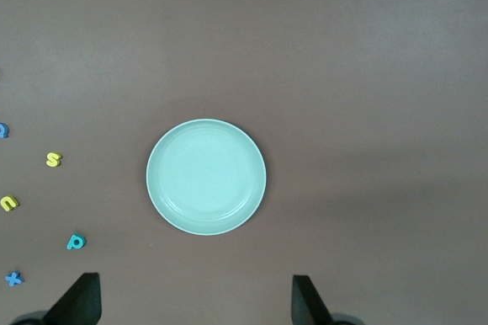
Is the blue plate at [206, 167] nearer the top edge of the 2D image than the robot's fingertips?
Yes.
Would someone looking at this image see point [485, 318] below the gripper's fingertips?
Yes.
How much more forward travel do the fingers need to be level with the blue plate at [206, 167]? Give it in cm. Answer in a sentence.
Measured along the approach axis, the fingertips are short of the blue plate at [206, 167] by 39.5 centimeters.
